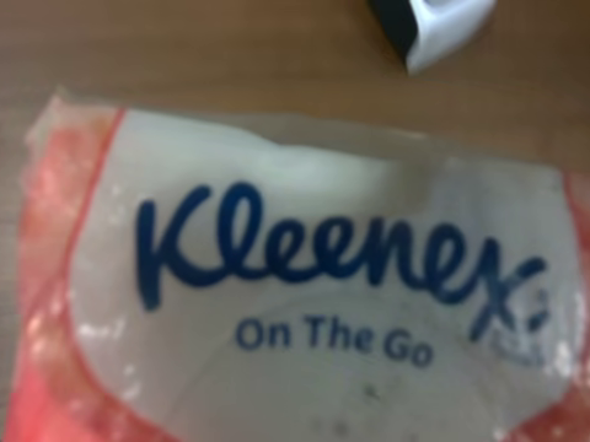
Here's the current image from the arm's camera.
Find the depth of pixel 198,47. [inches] I'd estimate 13.6 inches.
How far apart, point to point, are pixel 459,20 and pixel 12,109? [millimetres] It's about 370 millimetres.
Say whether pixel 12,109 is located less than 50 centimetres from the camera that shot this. yes
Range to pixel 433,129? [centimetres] 37.2 centimetres.
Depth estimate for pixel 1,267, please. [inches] Pixel 1,267 sits about 11.9 inches away.
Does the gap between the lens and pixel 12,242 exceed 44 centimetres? no
